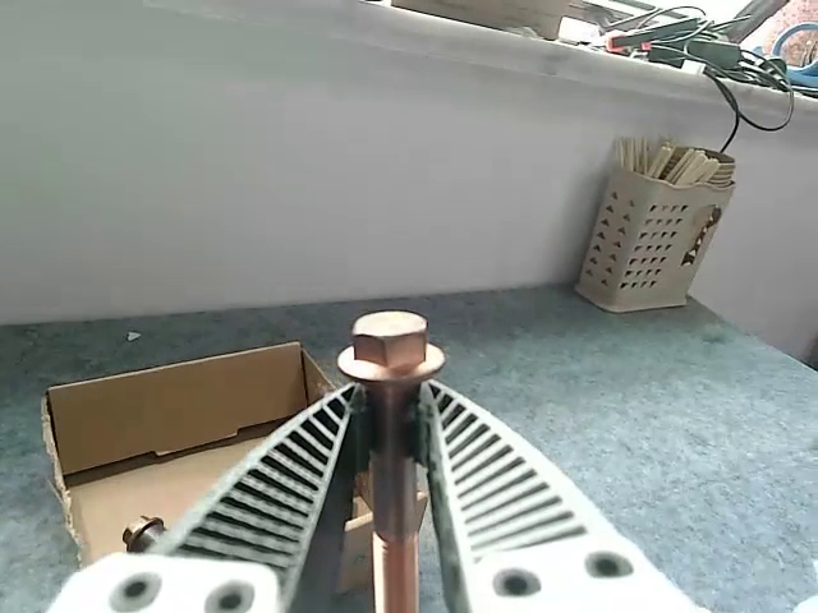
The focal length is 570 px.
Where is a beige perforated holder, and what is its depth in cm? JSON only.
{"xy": [655, 226], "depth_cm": 63.6}
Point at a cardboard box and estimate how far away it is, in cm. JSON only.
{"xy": [141, 441], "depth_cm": 34.0}
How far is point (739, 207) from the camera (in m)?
0.784
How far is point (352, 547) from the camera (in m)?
0.278
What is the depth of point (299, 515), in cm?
9.1
